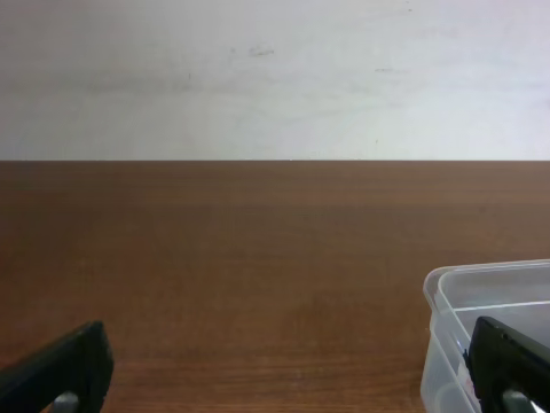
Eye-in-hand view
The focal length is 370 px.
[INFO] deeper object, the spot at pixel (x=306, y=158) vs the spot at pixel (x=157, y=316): The spot at pixel (x=306, y=158)
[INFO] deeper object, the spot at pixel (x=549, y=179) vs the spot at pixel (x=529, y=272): The spot at pixel (x=549, y=179)
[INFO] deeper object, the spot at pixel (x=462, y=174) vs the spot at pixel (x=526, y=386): The spot at pixel (x=462, y=174)
